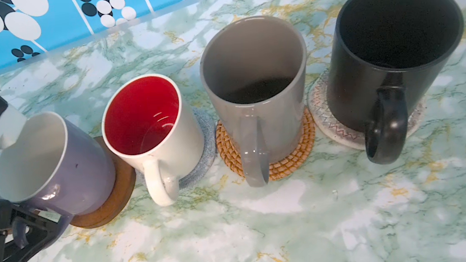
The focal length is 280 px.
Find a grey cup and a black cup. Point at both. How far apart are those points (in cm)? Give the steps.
Grey cup: at (254, 56), depth ≈ 25.5 cm
Black cup: at (400, 22), depth ≈ 24.1 cm
Gap across the image ≈ 12.3 cm
Depth gap = 25.5 − 24.1 = 1.4 cm
Distance = √(gap across the image² + depth gap²) = √(12.3² + 1.4²) = 12.4 cm
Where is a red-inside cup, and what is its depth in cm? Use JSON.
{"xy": [144, 107], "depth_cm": 31.8}
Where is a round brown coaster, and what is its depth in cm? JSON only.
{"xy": [282, 168], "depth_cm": 28.9}
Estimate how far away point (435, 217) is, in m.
0.238
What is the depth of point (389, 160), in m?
0.220
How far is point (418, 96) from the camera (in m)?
0.222
